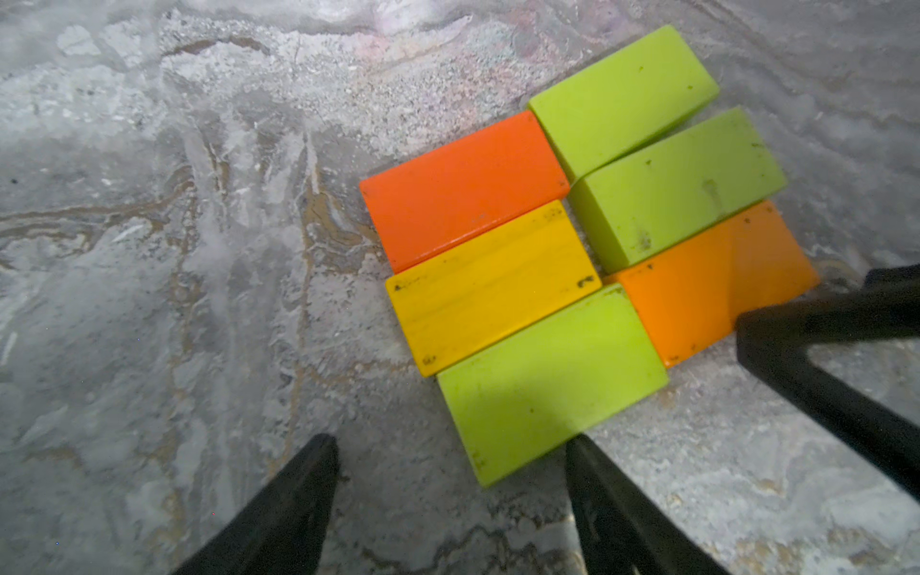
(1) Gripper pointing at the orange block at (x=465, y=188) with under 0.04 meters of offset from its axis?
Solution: no
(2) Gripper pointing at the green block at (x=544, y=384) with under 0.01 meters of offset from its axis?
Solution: no
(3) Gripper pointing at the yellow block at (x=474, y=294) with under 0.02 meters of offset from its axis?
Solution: no
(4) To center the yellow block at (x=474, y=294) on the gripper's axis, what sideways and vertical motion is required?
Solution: right 0.6 centimeters / up 4.2 centimeters
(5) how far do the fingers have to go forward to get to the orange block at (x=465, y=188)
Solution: 3.3 centimeters
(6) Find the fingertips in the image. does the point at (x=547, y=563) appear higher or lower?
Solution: lower
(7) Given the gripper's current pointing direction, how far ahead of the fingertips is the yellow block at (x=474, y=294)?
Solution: 1.6 centimeters
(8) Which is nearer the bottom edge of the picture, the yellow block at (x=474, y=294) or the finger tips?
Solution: the finger tips
